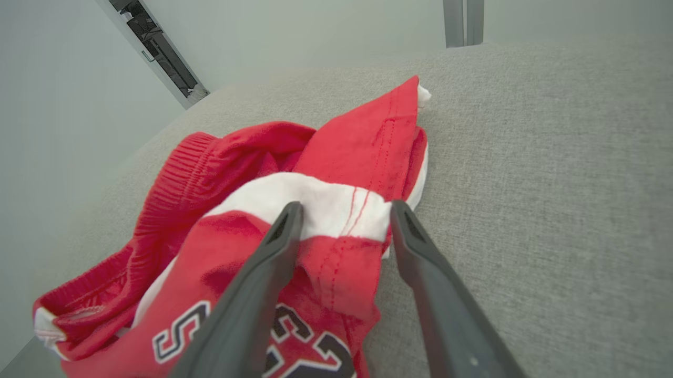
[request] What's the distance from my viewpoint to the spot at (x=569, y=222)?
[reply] 12.2 cm
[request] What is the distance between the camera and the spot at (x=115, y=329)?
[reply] 15.1 cm
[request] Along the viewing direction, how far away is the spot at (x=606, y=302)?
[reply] 9.8 cm
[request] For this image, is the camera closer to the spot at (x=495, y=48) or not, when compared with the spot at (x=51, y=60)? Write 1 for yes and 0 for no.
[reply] 1
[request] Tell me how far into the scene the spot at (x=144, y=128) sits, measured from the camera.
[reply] 80.8 cm
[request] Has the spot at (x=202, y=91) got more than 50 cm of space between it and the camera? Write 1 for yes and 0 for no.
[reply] 1
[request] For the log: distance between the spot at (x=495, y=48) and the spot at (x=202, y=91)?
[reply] 116.6 cm
